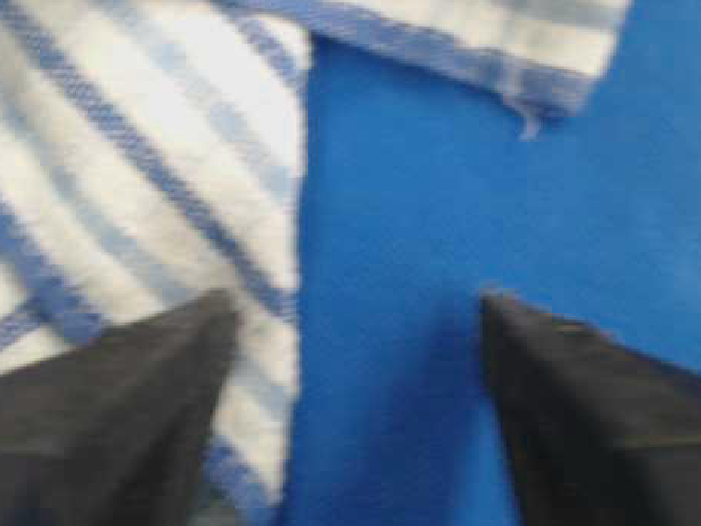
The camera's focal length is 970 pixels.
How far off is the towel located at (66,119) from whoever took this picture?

Maybe 0.160 metres.

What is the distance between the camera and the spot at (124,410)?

It's roughly 0.113 metres from the lens.

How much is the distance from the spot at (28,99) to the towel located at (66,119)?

Approximately 0.009 metres.

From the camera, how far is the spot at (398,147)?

Roughly 0.173 metres from the viewpoint.

